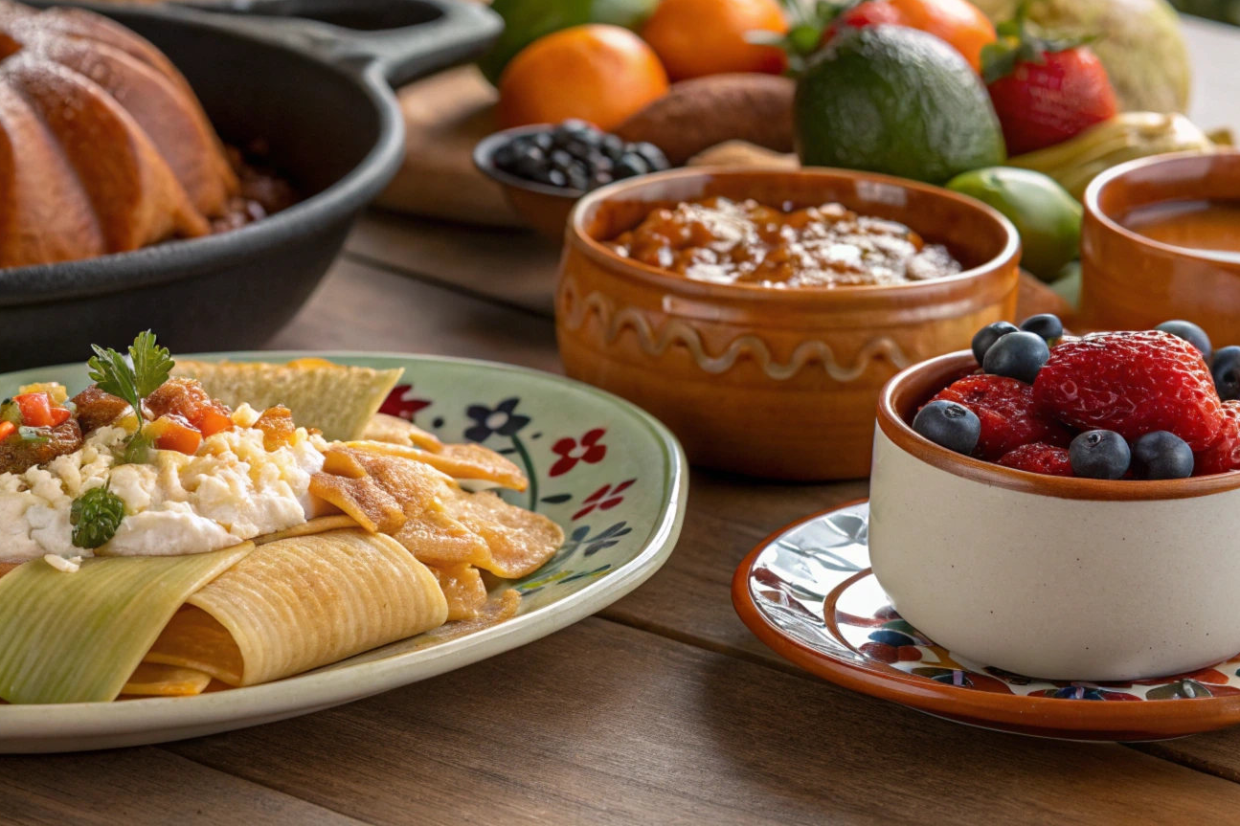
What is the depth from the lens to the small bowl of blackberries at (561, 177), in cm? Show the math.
Edge pixels: (532, 227), (655, 145)
Actual size across the view ≈ 4.7 cm
Size in the image = sqrt((655 - 532)^2 + (227 - 145)^2) = 148 px
Focal length ≈ 3680 px
Depth = focal length * actual size / size in the image = 3680 * 4.7 / 148 = 116.9 cm
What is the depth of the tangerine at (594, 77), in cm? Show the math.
Edge pixels: (498, 81), (669, 81)
Actual size across the view ≈ 5.8 cm
Size in the image = 669 - 498 = 171 px
Depth = focal length * actual size / size in the image = 3680 * 5.8 / 171 = 124.8 cm
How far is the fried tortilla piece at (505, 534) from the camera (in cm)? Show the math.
Edge pixels: (447, 501), (557, 551)
Actual size across the view ≈ 3.2 cm
Size in the image = sqrt((557 - 447)^2 + (551 - 501)^2) = 121 px
Depth = focal length * actual size / size in the image = 3680 * 3.2 / 121 = 97.3 cm
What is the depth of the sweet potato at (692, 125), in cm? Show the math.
Edge pixels: (612, 130), (793, 108)
Actual size across the view ≈ 6.1 cm
Size in the image = sqrt((793 - 612)^2 + (130 - 108)^2) = 182 px
Depth = focal length * actual size / size in the image = 3680 * 6.1 / 182 = 123.3 cm
